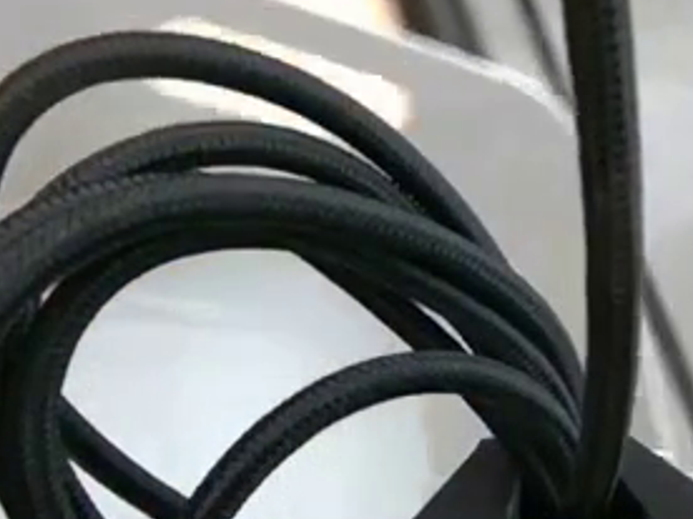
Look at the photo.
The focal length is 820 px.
Work out which of point (618, 254) and point (664, 249) is closer to the camera. Reply in plain English.
Weighing point (618, 254) against point (664, 249) for camera distance, the nearer is point (618, 254).
Say the depth of point (330, 106). (Unit: cm) Reply in plain English.
From the look of it, point (330, 106) is 10.3 cm from the camera.
distance camera point (144, 419)
(Unit: cm) Reply in plain English.
From the viewpoint of this photo, point (144, 419) is 19.1 cm away.
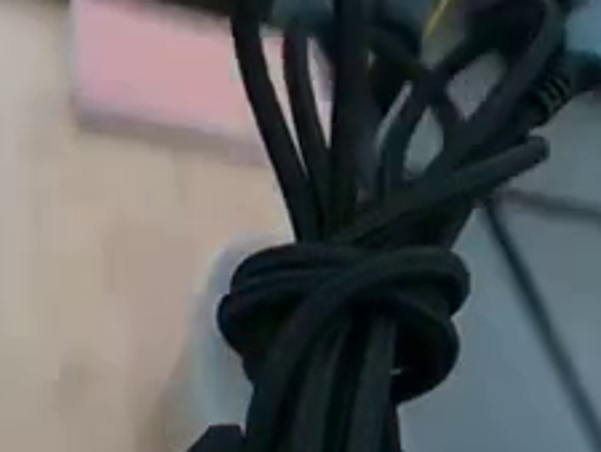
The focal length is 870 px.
Work out which of point (535, 341) and point (415, 231) is closer to the camera. Reply in plain English.
Weighing point (535, 341) against point (415, 231) for camera distance, the nearer is point (415, 231).
Say the depth of the tied wrap at (327, 426). (Unit: cm) Reply in plain English.
From the look of it, the tied wrap at (327, 426) is 9.1 cm from the camera.
distance camera point (225, 252)
(Unit: cm) Reply in plain English.
From the viewpoint of this photo, point (225, 252) is 42.8 cm away.
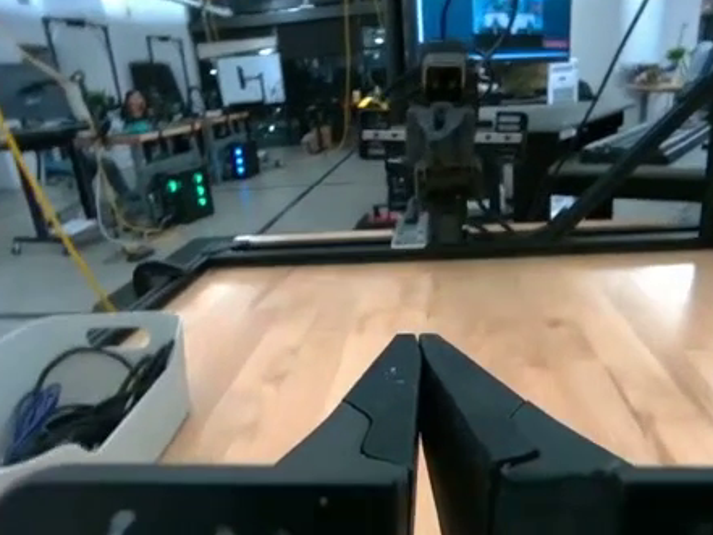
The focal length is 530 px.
Work out which of point (702, 251) and point (254, 215) is closer to the camera. Reply in plain English.
Weighing point (702, 251) against point (254, 215) for camera distance, the nearer is point (702, 251).
Say the depth of point (552, 178). (Unit: cm) Reply in plain English.
From the look of it, point (552, 178) is 100.0 cm from the camera.
distance camera point (207, 194)
(Unit: cm) Reply in plain English.
From the viewpoint of this photo, point (207, 194) is 478.5 cm away.
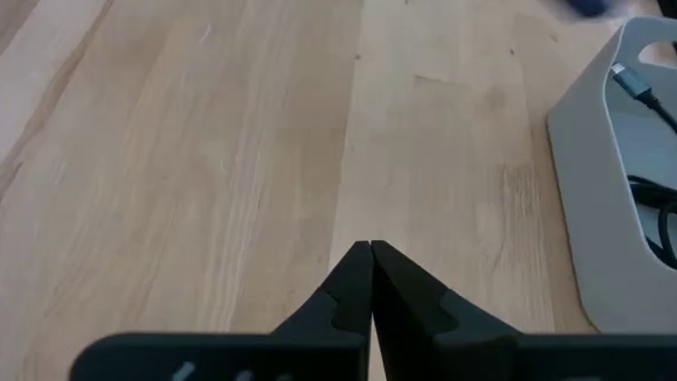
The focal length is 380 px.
Work out which of the tray at (592, 190) and point (336, 46) is closer to the camera. Reply in plain English.
Weighing the tray at (592, 190) against point (336, 46) for camera distance, the nearer is the tray at (592, 190).
Say the depth of point (430, 44). (Unit: cm) Reply in plain English.
From the look of it, point (430, 44) is 31.1 cm from the camera.
distance camera point (540, 200)
(Unit: cm) Reply in plain English.
From the viewpoint of this photo, point (540, 200) is 26.4 cm away.
